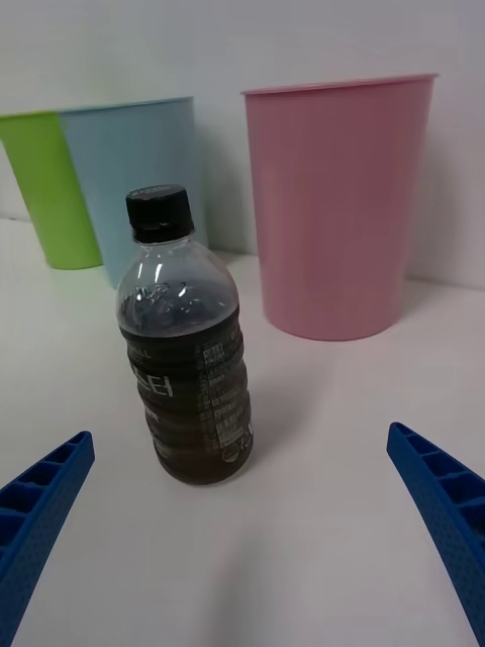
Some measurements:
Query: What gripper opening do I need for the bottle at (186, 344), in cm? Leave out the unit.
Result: 6.2
